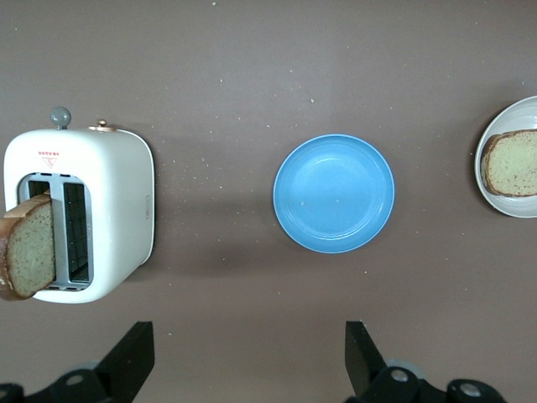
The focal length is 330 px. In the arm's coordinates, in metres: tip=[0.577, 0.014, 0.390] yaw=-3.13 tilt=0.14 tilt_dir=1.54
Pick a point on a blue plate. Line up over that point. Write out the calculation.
Blue plate: at (334, 189)
Spot straight below the gripper: (266, 188)
Offset right in the image ≈ 0.114 m
Offset up in the image ≈ -0.002 m
Image right, in the arm's axes = (cos(yaw), sin(yaw)) = (cos(-3.13), sin(-3.13)) = (-1.000, -0.012)
Image up, in the arm's axes = (-sin(yaw), cos(yaw)) = (0.012, -1.000)
Move = offset right * image right + offset up * image up = 0.114 * (-1.000, -0.012) + (-0.002) * (0.012, -1.000) = (-0.114, 0.001) m
Goal = tip + move = (0.577, 0.014) + (-0.114, 0.001) = (0.463, 0.015) m
Length of the move = sqrt((-0.114)^2 + 0.001^2) = 0.114 m
Lined up before the move (within 0.02 m)? 0.114 >= 0.02, so no
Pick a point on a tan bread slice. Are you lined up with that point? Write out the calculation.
Tan bread slice: at (27, 231)
Spot straight below the gripper: (266, 188)
Offset right in the image ≈ -0.259 m
Offset up in the image ≈ -0.007 m
Image right, in the arm's axes = (cos(yaw), sin(yaw)) = (cos(-3.13), sin(-3.13)) = (-1.000, -0.012)
Image up, in the arm's axes = (-sin(yaw), cos(yaw)) = (0.012, -1.000)
Move = offset right * image right + offset up * image up = -0.259 * (-1.000, -0.012) + (-0.007) * (0.012, -1.000) = (0.259, 0.010) m
Goal = tip + move = (0.577, 0.014) + (0.259, 0.010) = (0.836, 0.024) m
Length of the move = sqrt(0.259^2 + 0.010^2) = 0.259 m
Lined up (within 0.02 m)? 0.259 >= 0.02, so no
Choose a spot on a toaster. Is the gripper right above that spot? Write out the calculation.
Toaster: at (96, 170)
Spot straight below the gripper: (266, 188)
Offset right in the image ≈ -0.198 m
Offset up in the image ≈ 0.054 m
Image right, in the arm's axes = (cos(yaw), sin(yaw)) = (cos(-3.13), sin(-3.13)) = (-1.000, -0.012)
Image up, in the arm's axes = (-sin(yaw), cos(yaw)) = (0.012, -1.000)
Move = offset right * image right + offset up * image up = -0.198 * (-1.000, -0.012) + 0.054 * (0.012, -1.000) = (0.199, -0.052) m
Goal = tip + move = (0.577, 0.014) + (0.199, -0.052) = (0.776, -0.038) m
Length of the move = sqrt(0.199^2 + (-0.052)^2) = 0.206 m
Lined up (within 0.02 m)? 0.206 >= 0.02, so no
